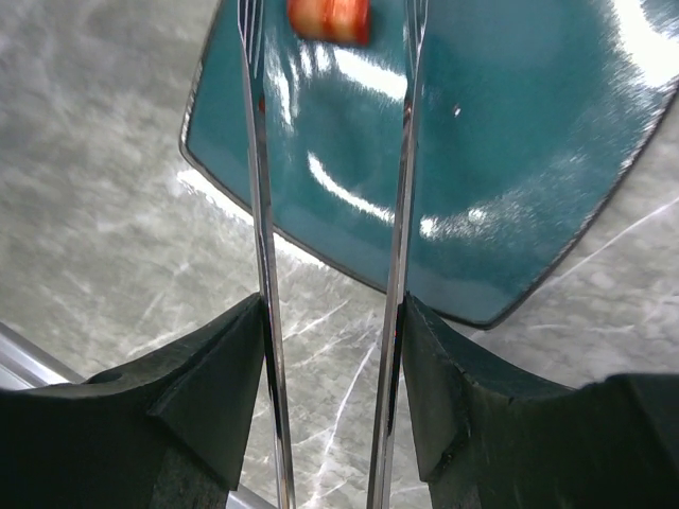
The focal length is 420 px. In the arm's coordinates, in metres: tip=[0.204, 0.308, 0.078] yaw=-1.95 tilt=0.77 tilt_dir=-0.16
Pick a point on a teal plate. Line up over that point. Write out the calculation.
Teal plate: pixel (499, 191)
Going straight down, the gripper lands at: (357, 280)
Gap right in the picture ≈ 0.061 m
Gap up in the picture ≈ 0.041 m
Picture right, in the arm's axes = (cos(yaw), sin(yaw)) = (cos(-1.95), sin(-1.95)) = (-0.370, -0.929)
Picture up, in the arm's axes = (-sin(yaw), cos(yaw)) = (0.929, -0.370)
Move = gap right * picture right + gap up * picture up = 0.061 * (-0.370, -0.929) + 0.041 * (0.929, -0.370) = (0.016, -0.072) m
New position = tip + move = (0.204, 0.308) + (0.016, -0.072) = (0.220, 0.236) m
Length of the move = sqrt(0.016^2 + (-0.072)^2) = 0.074 m
Lined up before moving (within 0.02 m)? 0.074 >= 0.02, so no
